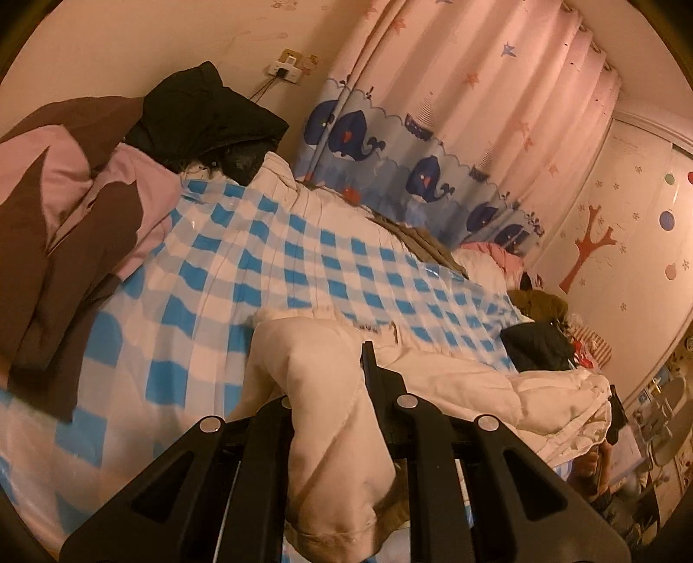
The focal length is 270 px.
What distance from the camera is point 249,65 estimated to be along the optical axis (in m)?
0.809

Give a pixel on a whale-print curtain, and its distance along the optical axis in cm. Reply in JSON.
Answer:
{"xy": [433, 143], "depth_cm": 103.1}

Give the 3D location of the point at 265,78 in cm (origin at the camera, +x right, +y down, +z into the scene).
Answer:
(-33.9, -88.1, 86.8)

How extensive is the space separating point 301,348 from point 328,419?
24mm

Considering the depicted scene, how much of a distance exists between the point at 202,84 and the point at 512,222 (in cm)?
169.3

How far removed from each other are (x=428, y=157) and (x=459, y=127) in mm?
230

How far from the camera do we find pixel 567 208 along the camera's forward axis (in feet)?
4.545

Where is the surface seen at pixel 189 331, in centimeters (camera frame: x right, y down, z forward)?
(-21.8, 6.8, 32.7)

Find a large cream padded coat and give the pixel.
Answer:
(454, 376)

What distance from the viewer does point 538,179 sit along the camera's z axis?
3.922 ft

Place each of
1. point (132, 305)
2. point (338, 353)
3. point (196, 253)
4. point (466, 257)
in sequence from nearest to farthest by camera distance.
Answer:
1. point (338, 353)
2. point (132, 305)
3. point (196, 253)
4. point (466, 257)

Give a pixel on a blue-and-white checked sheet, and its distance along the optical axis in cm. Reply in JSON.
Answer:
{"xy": [268, 260], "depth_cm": 60.0}

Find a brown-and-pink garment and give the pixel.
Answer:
(65,208)

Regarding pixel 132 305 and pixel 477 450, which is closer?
pixel 477 450

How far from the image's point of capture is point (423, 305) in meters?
0.788

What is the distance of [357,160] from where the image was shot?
1.091 metres

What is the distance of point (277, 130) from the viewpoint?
79.8cm

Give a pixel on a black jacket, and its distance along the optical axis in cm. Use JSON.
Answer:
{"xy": [208, 117], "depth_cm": 57.3}

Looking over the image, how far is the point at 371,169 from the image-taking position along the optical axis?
3.564 ft

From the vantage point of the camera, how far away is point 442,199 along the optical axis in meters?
1.204

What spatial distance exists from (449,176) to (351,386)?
1287mm

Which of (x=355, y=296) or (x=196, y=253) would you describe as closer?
(x=196, y=253)
